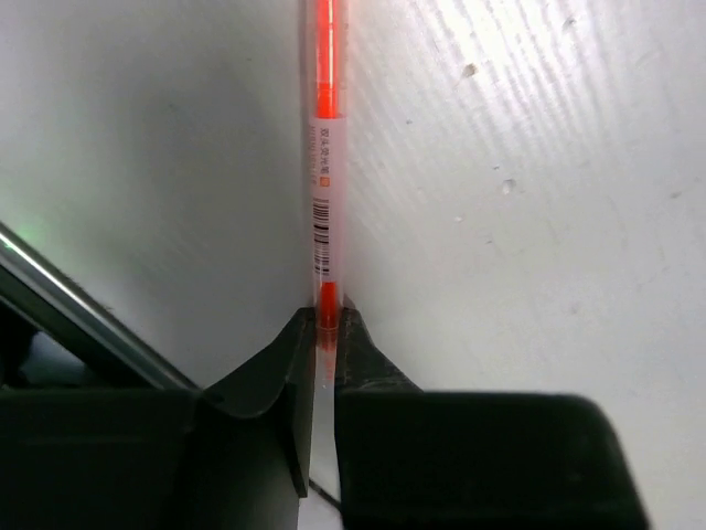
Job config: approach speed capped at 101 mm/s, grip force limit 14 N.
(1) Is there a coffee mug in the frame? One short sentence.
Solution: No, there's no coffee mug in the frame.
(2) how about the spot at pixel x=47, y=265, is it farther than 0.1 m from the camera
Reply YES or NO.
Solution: YES
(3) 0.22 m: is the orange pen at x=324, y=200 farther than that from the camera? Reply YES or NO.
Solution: NO
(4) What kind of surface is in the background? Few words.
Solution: a whitish, slightly scuffed surface
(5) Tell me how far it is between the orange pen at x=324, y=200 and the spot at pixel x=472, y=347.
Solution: 0.077 m
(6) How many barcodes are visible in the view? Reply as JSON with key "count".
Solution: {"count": 1}
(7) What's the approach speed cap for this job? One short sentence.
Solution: The approach speed is capped at 101 mm/s.
